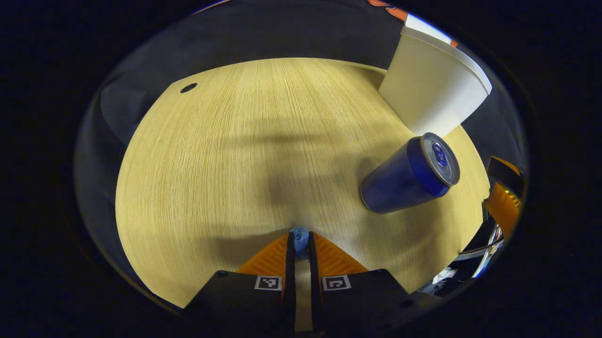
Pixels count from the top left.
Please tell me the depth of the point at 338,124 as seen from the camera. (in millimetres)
About 213 mm.

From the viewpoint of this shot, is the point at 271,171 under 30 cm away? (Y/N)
Y

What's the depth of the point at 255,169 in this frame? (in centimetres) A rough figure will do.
Roughly 17 cm.

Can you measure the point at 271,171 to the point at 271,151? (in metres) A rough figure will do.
Estimated: 0.03 m.

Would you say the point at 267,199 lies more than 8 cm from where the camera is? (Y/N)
Y

